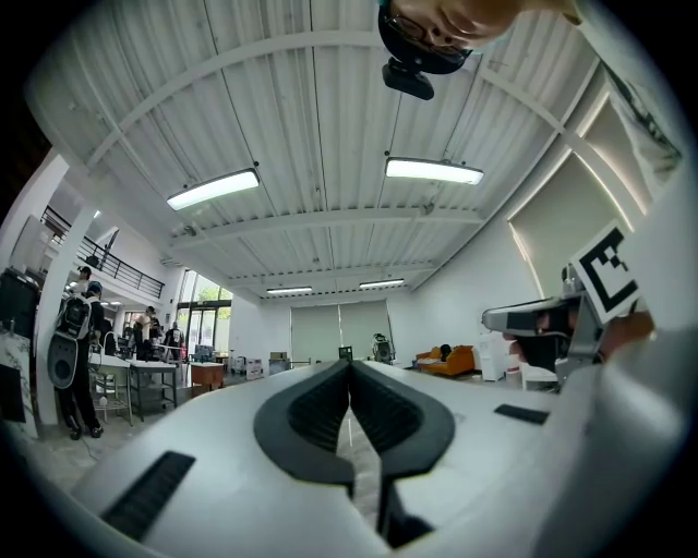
Q: Pick the farther one: point (386,183) or point (272,315). Answer in JSON.
A: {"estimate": "point (272,315)"}
Q: Point (215,375) or point (275,366): which one is nearer the camera? Answer in JSON.
A: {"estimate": "point (215,375)"}
Q: Which is the more faraway one, point (276,366) or point (217,171)? Answer in JSON.
A: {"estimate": "point (276,366)"}
Q: Tell me how far it is between point (275,366) and point (215,375). [m] Answer in JSON.
A: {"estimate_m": 2.05}
Q: Point (266,308) — depth (m)? Answer in JSON.
A: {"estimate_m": 4.87}
Q: From point (276,366), how far is point (266,308) (m)? Answer in JSON.
A: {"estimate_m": 1.83}
